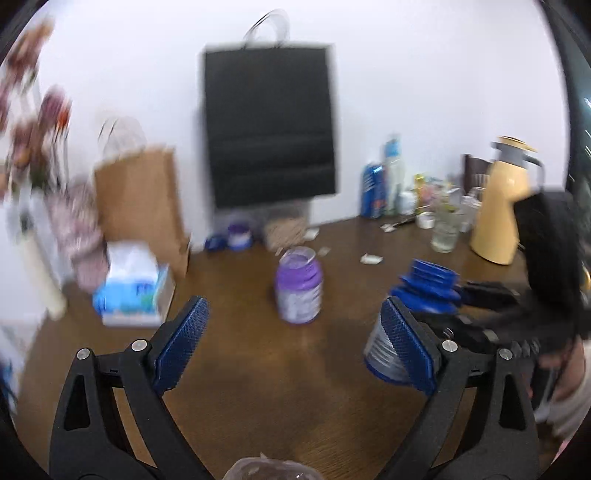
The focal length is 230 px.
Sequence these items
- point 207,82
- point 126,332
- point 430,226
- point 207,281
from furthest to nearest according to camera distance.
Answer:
1. point 430,226
2. point 207,281
3. point 207,82
4. point 126,332

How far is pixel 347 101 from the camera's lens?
0.542 meters

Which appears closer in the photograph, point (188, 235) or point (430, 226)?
point (188, 235)

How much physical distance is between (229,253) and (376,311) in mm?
348

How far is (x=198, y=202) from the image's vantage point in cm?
49.9

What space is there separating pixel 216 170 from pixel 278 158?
0.383 feet

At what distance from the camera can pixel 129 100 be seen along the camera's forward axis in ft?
1.106

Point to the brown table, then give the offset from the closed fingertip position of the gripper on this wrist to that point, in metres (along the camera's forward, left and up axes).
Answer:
[258, 387], offset (0.087, 0.041, -0.141)

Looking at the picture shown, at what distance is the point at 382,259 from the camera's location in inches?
18.19

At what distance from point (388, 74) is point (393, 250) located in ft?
1.833

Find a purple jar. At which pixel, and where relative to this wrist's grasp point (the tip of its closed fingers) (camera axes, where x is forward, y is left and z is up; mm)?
(298, 286), offset (155, -6, -31)

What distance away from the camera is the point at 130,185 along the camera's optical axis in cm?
36.3

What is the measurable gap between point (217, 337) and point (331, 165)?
37.4 centimetres

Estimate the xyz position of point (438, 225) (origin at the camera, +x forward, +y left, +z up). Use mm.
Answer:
(469, -347, 22)

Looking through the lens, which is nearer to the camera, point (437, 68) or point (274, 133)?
point (274, 133)

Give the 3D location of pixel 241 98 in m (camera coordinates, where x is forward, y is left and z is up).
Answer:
(0.345, 0.094, 0.244)

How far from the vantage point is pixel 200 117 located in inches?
16.74

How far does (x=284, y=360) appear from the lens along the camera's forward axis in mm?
254

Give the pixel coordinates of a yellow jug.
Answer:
[502,206]

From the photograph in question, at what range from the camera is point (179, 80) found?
36.8 cm
